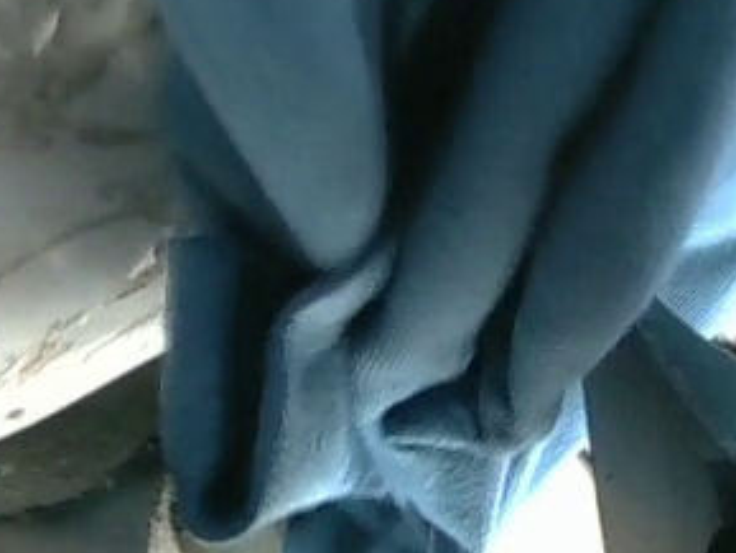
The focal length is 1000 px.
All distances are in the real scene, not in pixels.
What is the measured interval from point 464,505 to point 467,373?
0.021 metres

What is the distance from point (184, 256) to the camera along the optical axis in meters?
0.091

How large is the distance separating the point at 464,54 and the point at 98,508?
43 millimetres

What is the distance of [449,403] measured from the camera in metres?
0.105

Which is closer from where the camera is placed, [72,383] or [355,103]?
[355,103]

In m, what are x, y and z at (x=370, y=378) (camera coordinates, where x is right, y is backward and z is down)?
(0.000, -0.098, 0.010)

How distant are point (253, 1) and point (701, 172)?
0.037m

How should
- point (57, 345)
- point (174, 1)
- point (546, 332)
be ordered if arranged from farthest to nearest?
1. point (57, 345)
2. point (546, 332)
3. point (174, 1)

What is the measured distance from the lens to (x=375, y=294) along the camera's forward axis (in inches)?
3.58

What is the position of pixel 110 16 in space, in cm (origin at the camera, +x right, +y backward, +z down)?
(-1.8, -7.0, -1.8)

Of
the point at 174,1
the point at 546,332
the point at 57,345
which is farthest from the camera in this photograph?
the point at 57,345

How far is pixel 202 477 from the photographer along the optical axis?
0.089m

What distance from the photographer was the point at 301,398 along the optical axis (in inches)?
3.73

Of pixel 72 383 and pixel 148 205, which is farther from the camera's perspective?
pixel 72 383

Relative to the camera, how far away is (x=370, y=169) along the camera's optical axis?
0.254ft

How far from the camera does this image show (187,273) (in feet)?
0.298

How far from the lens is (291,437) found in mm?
95

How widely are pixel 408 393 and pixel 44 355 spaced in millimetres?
48

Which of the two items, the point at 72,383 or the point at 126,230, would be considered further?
the point at 72,383

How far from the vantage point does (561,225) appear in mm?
83

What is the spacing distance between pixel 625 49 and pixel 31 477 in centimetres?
5.2

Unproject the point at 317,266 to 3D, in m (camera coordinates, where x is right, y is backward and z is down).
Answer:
(-0.004, -0.087, -0.001)
